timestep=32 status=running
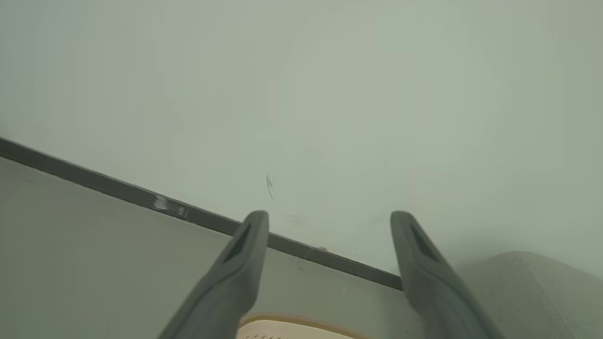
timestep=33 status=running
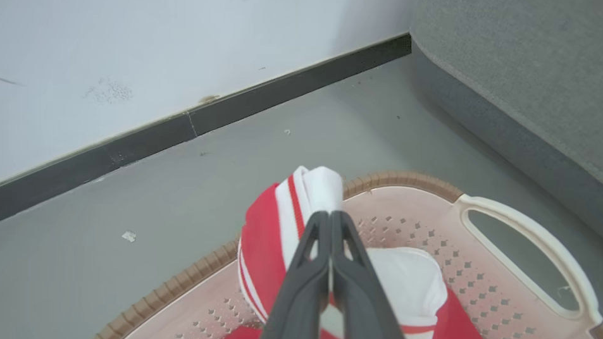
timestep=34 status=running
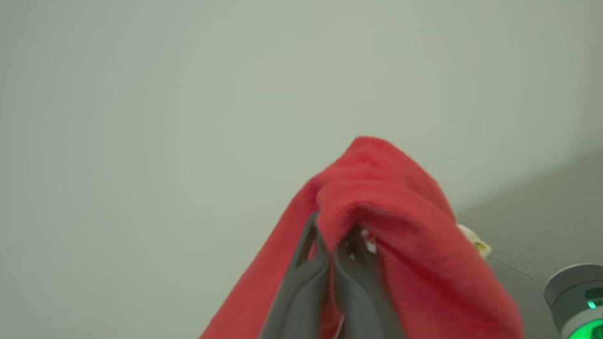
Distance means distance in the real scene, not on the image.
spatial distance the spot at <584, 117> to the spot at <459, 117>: 0.546 meters
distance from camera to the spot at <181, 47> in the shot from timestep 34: 0.471 meters
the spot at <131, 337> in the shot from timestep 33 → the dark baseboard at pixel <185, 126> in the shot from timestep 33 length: 0.315 meters
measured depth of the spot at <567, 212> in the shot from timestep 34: 0.515 meters
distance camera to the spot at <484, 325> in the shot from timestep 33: 0.229 meters
